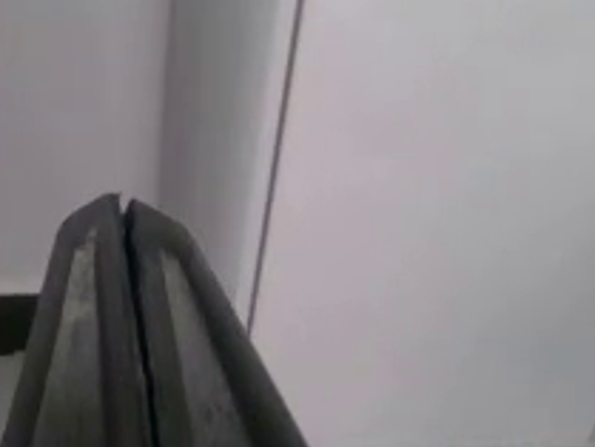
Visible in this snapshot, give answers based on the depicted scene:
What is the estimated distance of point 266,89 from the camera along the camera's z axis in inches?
18.27

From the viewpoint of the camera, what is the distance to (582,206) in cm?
54.5

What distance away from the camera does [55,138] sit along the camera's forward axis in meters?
0.727

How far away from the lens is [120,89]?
0.717m

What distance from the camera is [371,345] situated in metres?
0.573

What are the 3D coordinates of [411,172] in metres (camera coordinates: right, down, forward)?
(0.054, -0.025, 0.507)

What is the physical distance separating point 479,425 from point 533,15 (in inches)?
10.84

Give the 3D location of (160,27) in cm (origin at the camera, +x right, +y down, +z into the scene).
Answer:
(-10.2, -14.6, 69.7)

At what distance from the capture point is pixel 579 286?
1.903ft

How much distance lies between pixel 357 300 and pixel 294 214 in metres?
0.073

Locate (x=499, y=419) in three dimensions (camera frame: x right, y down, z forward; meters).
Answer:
(0.122, 0.125, 0.633)

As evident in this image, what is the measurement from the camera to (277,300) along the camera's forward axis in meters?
0.537

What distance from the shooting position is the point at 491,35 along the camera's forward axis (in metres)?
0.472

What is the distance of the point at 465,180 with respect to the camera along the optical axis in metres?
0.518

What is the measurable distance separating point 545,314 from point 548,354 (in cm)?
3.3

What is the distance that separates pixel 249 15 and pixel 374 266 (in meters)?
0.158
